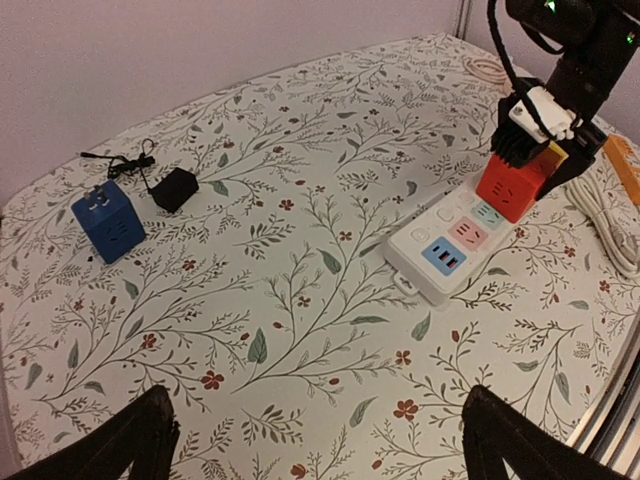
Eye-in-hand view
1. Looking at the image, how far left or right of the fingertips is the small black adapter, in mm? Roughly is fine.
Left by 166mm.
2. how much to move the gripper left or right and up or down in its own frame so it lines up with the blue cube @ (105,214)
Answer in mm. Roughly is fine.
Left by 220mm, then down by 23mm.
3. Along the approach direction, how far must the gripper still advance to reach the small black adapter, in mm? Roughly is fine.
306mm.
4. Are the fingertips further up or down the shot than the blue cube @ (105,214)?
Down.
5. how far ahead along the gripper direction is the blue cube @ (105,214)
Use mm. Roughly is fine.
225mm.
